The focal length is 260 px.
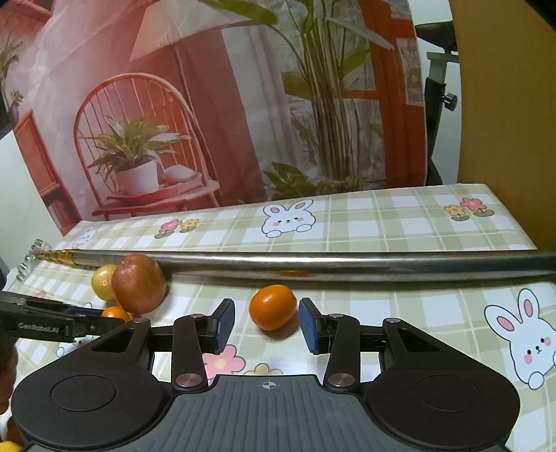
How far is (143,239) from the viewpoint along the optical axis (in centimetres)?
40.6

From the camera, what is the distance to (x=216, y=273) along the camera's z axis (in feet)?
0.889

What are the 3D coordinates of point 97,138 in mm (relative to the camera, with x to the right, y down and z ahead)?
(-462, -288, 561)

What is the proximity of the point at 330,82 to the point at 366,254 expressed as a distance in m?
0.397

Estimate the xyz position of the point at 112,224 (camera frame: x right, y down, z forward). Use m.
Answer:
(-0.348, -0.044, 0.517)

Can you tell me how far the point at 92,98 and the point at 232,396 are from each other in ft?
2.451

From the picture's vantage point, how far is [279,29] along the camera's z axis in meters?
0.379

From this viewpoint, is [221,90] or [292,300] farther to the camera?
[221,90]

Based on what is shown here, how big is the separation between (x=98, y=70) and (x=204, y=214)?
0.493 metres

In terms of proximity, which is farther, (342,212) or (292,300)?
(342,212)

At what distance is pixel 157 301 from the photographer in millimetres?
261

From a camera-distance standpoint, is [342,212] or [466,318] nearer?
[466,318]

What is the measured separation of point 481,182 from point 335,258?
1.085 ft

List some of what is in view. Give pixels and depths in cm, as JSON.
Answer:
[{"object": "pole", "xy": [348, 266], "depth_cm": 22.0}, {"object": "apple", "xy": [139, 283], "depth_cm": 24.6}]

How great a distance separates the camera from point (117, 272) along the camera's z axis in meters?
0.249

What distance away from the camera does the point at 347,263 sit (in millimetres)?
221

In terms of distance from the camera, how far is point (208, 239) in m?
0.356

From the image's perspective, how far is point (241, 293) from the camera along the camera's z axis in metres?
0.259
